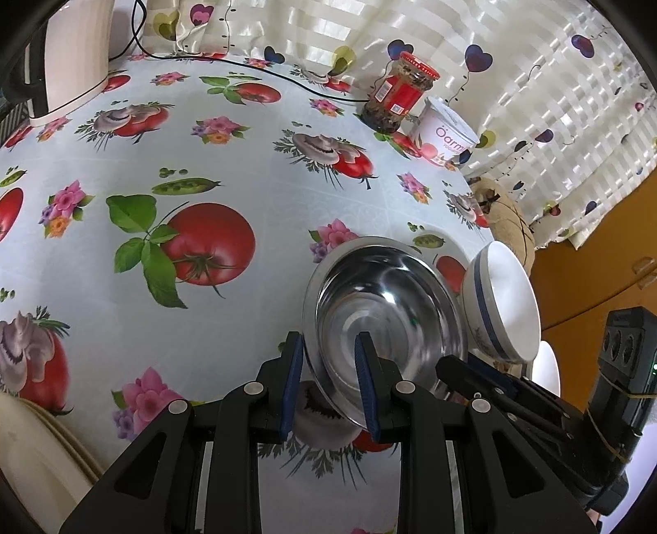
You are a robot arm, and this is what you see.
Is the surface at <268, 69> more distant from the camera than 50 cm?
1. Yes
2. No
2
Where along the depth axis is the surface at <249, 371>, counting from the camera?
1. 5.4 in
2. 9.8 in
1
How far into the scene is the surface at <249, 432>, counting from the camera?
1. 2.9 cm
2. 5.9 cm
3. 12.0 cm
2
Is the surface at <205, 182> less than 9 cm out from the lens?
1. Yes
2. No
2
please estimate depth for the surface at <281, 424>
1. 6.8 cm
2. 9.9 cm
1
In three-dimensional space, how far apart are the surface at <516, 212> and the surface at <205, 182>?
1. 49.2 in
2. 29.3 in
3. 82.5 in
2
